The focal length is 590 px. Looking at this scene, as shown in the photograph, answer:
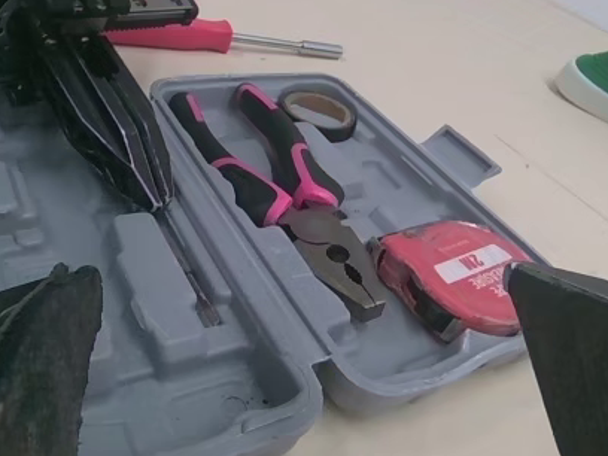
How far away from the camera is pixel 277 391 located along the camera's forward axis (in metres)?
0.18

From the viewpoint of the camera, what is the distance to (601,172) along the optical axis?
38.8 centimetres

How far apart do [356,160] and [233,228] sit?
0.10 m

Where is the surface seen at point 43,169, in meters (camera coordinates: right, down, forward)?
(-0.105, -0.024, 0.232)

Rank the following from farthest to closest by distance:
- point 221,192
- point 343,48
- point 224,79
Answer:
point 343,48 → point 224,79 → point 221,192

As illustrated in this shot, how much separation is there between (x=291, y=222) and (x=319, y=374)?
0.07 m

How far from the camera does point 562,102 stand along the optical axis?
1.555 ft

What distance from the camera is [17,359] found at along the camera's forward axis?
6.4 centimetres

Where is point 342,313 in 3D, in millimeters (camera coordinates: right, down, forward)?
(13, 30, 206)

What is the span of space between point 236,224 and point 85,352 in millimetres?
140

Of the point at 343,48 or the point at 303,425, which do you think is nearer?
the point at 303,425

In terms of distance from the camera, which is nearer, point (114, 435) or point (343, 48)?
point (114, 435)

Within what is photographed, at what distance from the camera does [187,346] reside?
18.2 centimetres

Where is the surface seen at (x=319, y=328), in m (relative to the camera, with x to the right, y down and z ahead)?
(0.005, 0.033, 0.196)

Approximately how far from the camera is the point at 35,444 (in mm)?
68

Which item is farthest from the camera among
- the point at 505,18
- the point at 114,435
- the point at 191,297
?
the point at 505,18

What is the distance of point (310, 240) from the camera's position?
0.23 m

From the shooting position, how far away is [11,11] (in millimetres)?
208

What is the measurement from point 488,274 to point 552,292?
0.15m

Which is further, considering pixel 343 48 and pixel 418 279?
pixel 343 48

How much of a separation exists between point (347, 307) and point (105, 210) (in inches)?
3.91

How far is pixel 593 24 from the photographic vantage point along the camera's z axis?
2.249 ft

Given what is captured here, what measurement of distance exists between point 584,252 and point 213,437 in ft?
0.75
